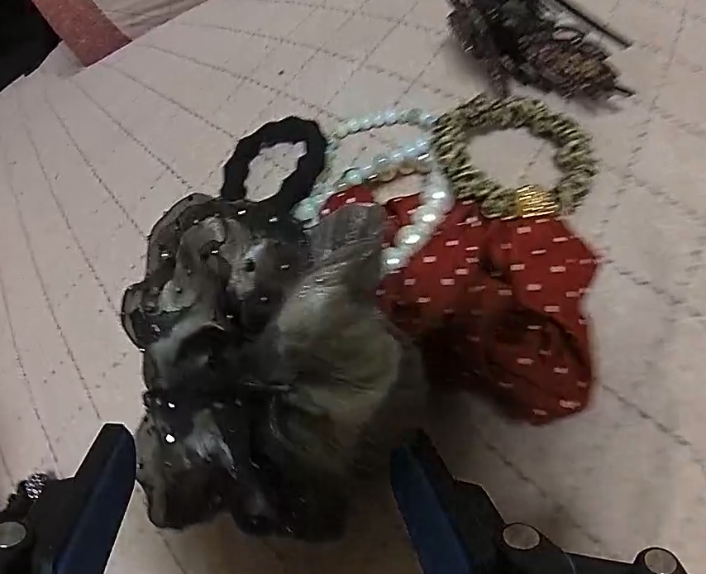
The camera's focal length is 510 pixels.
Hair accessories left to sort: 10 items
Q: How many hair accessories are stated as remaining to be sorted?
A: 10 items
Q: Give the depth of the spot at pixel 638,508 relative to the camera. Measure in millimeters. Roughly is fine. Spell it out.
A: one hundred ten millimetres
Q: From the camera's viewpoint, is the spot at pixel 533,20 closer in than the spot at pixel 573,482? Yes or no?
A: no
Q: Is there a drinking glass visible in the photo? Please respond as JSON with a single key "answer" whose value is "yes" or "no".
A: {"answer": "no"}
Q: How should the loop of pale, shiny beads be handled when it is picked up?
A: It should be lifted gently without pulling hard, so that its strand does not snap and scatter the beads.
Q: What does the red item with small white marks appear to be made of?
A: It appears to be made of soft, gathered fabric.
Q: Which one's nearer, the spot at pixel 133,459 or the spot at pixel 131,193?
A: the spot at pixel 133,459
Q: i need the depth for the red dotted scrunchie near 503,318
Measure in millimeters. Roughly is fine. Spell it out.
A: one hundred twenty-four millimetres
